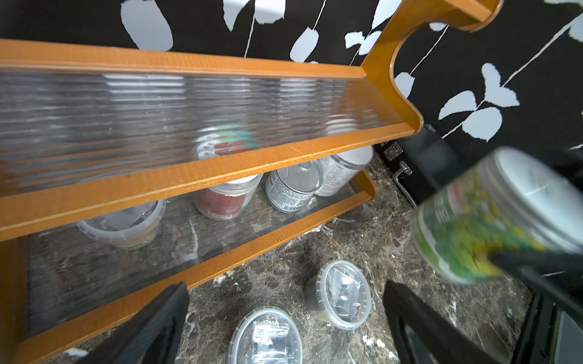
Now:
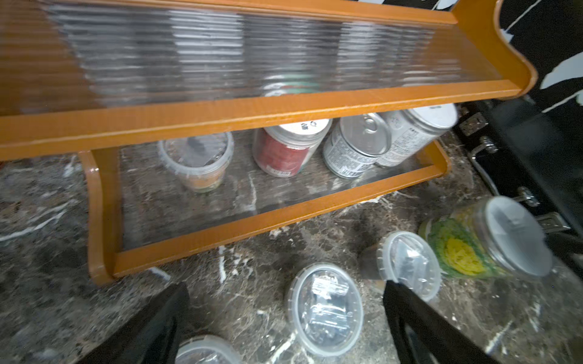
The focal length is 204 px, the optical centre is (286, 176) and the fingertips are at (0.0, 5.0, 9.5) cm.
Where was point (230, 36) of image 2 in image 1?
[163, 98]
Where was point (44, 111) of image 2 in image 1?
out of view
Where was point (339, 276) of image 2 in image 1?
[279, 318]
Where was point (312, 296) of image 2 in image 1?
[253, 345]
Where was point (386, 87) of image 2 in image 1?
[307, 139]
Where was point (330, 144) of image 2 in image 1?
[270, 183]
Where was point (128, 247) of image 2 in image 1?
[36, 330]
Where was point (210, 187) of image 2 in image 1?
[143, 242]
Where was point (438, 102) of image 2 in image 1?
[350, 149]
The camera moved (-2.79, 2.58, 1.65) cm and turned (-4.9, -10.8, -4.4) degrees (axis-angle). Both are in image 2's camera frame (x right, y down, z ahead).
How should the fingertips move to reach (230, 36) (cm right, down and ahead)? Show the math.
In image 1: (163, 98)
Lens distortion: small, but non-square pixels can throw off triangulation
Depth ≈ 16.8 cm
Right of the camera ≈ -4.6 cm
Down from the camera ≈ -10.8 cm
Offset = (right, down, depth) - fingertips = (-4.6, -10.8, 16.8) - (0.0, 5.0, 9.5) = (-4.6, -15.8, 7.3) cm
Between the fingers? no
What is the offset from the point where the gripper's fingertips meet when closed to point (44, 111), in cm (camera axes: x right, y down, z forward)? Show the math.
In image 1: out of view, so can't triangulate
Depth ≈ 10.5 cm
Right of the camera ≈ -12.5 cm
Down from the camera ≈ -3.2 cm
Offset = (right, down, depth) - fingertips = (-12.5, -3.2, 10.5) - (0.0, 5.0, 9.5) = (-12.5, -8.2, 1.0) cm
Between the fingers? no
